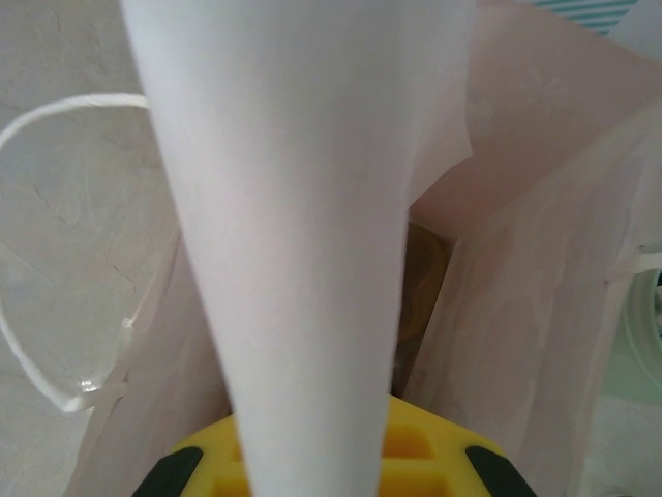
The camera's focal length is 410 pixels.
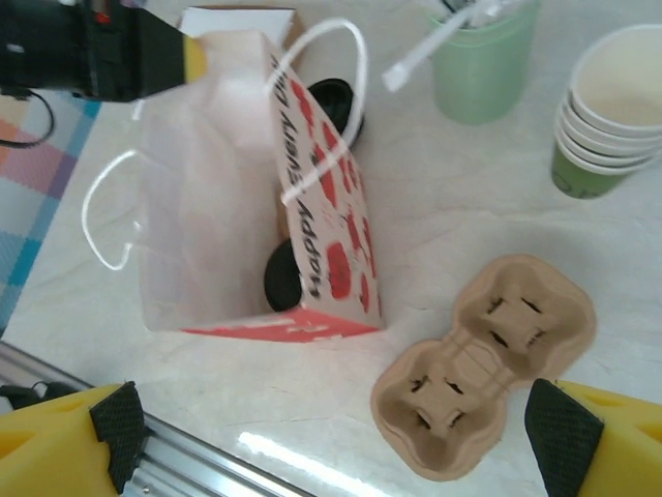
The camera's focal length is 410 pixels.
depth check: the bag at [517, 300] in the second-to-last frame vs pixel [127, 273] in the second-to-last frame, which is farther Pixel [127, 273] in the second-to-last frame
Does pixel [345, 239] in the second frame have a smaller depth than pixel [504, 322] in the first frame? Nope
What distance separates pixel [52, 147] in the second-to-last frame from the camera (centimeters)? 39.7 centimetres
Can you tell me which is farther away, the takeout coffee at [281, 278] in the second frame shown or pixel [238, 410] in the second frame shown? Pixel [238, 410] in the second frame shown
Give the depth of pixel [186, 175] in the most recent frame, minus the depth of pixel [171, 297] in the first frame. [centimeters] 24.0 centimetres
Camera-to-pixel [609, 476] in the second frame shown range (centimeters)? 6.7 centimetres
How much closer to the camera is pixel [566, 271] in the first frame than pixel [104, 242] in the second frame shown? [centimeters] 51.0 centimetres
